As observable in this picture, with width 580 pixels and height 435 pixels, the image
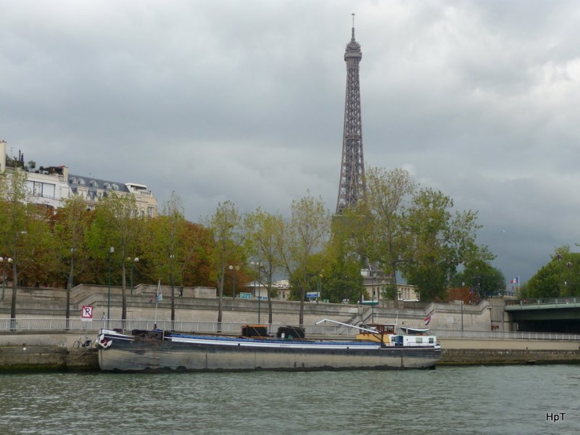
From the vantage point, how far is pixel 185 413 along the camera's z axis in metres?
36.3

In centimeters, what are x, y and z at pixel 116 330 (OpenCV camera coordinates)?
(-1201, 780, 5594)

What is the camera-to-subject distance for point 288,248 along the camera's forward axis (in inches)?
3093

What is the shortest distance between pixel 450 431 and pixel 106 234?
154 feet

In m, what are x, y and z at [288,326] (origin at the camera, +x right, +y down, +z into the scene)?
(-0.14, 8.36, 61.94)

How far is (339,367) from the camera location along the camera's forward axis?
198ft

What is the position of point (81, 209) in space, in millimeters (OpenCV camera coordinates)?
(-20072, -803, 77875)

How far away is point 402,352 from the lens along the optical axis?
210 feet

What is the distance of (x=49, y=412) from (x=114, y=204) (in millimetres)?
38443

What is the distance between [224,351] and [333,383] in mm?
8949

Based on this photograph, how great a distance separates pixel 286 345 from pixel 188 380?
1047cm

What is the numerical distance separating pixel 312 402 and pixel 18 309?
29434 mm

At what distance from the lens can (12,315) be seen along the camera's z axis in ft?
188

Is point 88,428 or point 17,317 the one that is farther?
point 17,317

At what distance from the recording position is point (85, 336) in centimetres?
5550

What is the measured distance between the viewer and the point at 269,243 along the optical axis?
77.2 meters

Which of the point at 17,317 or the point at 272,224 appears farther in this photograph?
the point at 272,224

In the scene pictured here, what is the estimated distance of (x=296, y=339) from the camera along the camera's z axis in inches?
2384

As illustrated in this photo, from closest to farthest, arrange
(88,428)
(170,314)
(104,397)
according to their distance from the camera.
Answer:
1. (88,428)
2. (104,397)
3. (170,314)

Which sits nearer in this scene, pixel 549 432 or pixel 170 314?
pixel 549 432

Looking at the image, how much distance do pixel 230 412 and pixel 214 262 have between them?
130 feet

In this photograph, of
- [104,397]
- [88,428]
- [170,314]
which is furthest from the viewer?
[170,314]

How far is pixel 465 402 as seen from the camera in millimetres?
42656
